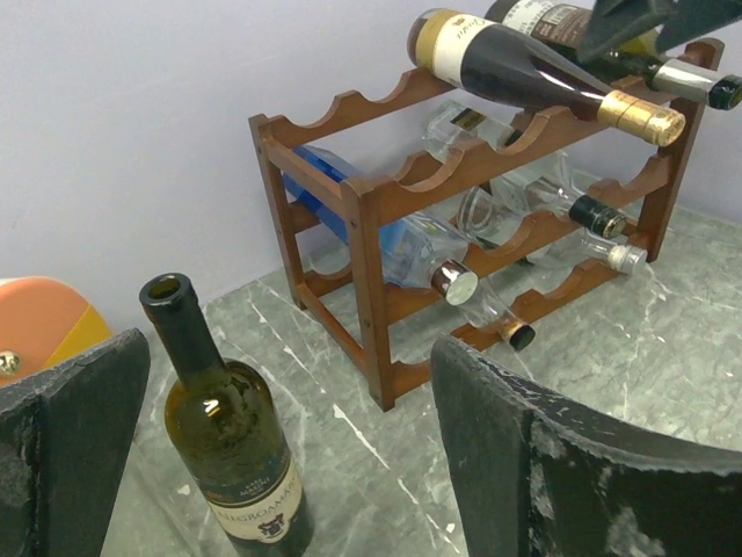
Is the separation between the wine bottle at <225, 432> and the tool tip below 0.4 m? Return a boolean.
true
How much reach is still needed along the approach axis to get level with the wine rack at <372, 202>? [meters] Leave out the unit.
0.212
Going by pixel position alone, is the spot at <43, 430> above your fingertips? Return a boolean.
false
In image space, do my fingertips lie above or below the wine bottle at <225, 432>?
above
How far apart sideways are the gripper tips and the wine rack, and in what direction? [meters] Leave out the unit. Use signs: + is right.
0.054
